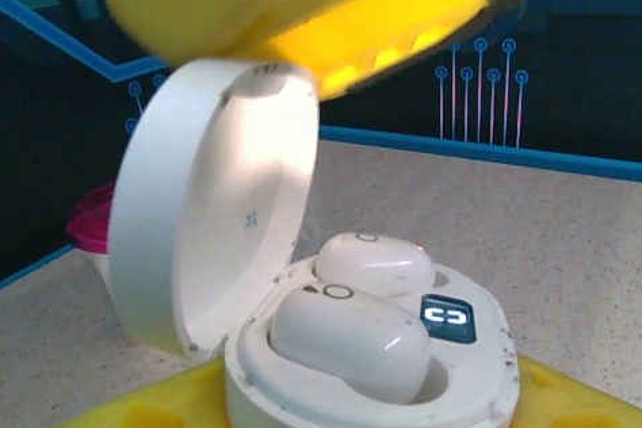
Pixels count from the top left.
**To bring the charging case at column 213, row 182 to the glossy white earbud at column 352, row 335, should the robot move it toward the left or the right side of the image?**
right

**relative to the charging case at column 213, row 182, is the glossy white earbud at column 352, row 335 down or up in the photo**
down

